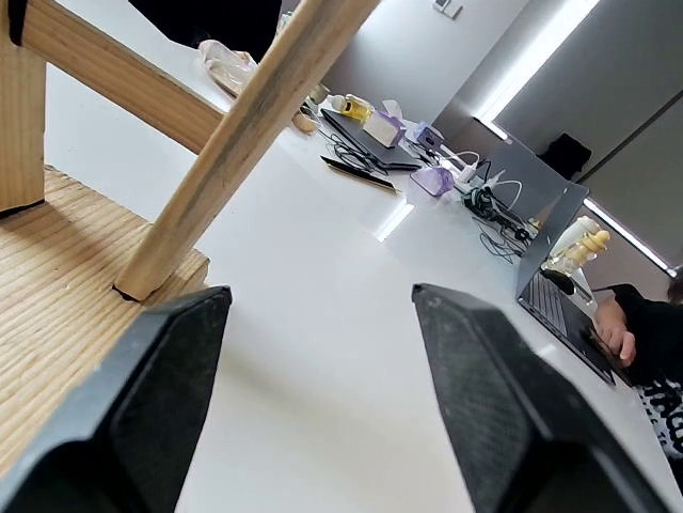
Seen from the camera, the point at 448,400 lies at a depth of 7.9 centimeters.
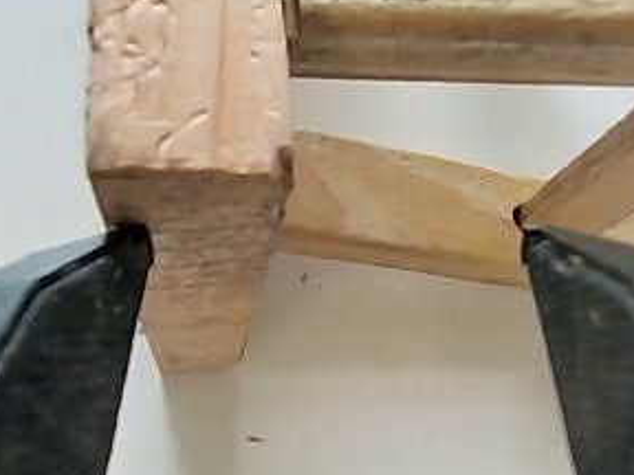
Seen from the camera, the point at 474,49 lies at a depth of 8.8 centimeters.
